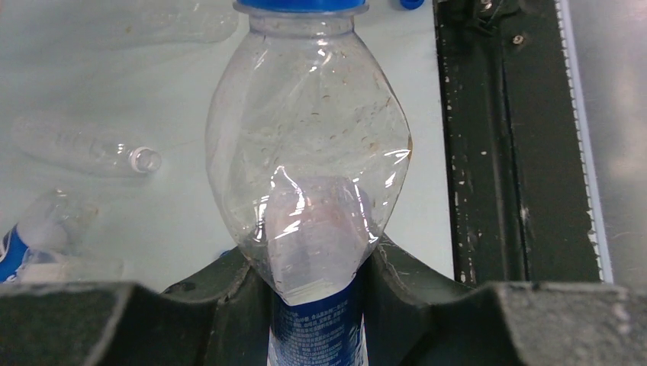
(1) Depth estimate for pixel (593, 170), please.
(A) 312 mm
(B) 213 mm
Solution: (A) 312 mm
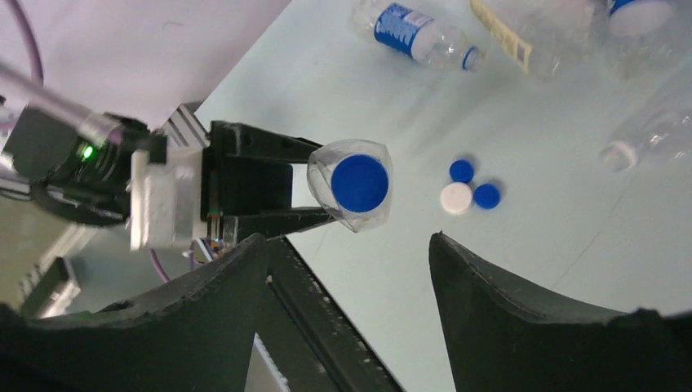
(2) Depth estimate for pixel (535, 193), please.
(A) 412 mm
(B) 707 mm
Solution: (A) 412 mm
